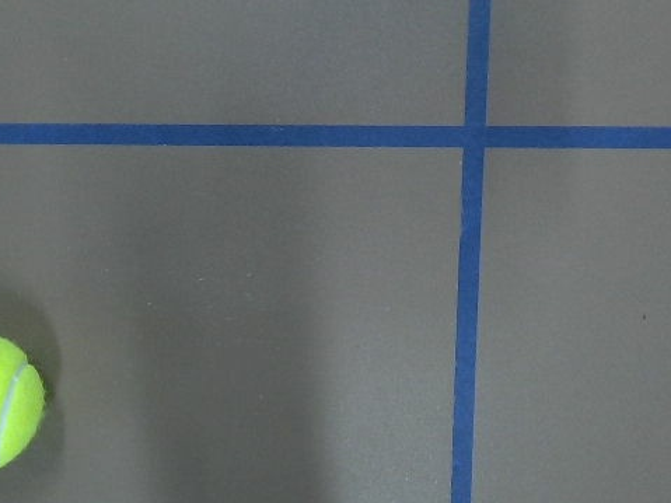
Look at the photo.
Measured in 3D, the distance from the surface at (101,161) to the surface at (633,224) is 0.258 meters.
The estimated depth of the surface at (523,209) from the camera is 0.308 meters.
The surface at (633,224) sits 0.305 meters from the camera.
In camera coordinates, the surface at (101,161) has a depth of 0.320 meters.
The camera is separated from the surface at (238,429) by 0.323 meters.
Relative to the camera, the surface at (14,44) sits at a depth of 0.319 meters.
